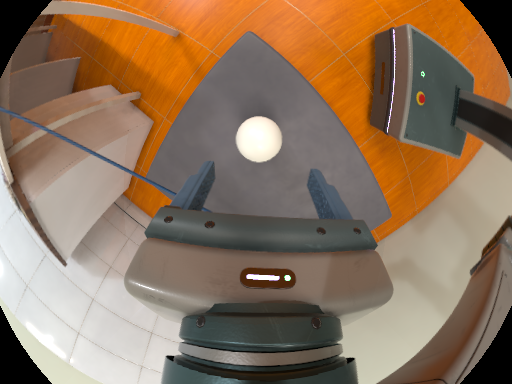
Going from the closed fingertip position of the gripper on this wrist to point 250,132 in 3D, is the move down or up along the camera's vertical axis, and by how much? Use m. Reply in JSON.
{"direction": "up", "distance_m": 0.049}

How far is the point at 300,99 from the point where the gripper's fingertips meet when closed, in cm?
16.2

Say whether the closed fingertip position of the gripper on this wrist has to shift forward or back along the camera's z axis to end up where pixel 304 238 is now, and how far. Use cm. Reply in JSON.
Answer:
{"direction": "back", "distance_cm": 9.4}

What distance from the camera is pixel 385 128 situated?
474mm

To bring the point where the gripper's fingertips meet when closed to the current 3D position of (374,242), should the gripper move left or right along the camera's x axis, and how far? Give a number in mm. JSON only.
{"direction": "right", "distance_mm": 52}

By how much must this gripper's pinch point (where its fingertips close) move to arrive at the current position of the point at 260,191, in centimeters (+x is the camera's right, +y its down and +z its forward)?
(0.3, 1.7, 18.1)

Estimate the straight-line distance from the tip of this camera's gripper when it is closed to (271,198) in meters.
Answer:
0.193

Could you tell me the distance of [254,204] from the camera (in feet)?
1.195

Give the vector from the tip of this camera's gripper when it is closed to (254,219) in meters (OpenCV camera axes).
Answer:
(-0.007, 0.031, -0.086)

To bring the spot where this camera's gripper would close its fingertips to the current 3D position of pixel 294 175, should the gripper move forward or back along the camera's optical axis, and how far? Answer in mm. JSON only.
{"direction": "forward", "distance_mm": 153}

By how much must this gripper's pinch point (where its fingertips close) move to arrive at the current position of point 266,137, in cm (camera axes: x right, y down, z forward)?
(0.6, -4.3, 2.1)

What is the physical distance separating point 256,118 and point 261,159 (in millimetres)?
51

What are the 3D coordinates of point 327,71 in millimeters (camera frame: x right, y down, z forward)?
(292, -492, 523)

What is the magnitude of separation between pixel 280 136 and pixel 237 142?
0.053 meters

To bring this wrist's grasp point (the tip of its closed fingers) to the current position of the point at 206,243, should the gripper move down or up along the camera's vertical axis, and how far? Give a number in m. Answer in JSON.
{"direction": "down", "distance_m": 0.039}

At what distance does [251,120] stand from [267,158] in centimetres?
5.1

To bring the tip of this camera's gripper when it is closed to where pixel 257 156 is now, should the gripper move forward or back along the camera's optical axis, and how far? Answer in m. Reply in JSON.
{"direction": "forward", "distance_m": 0.035}

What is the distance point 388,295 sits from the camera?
43mm

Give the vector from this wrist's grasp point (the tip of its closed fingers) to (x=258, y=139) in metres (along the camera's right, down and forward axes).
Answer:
(-0.003, -0.041, 0.021)

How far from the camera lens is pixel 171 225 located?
0.068 metres
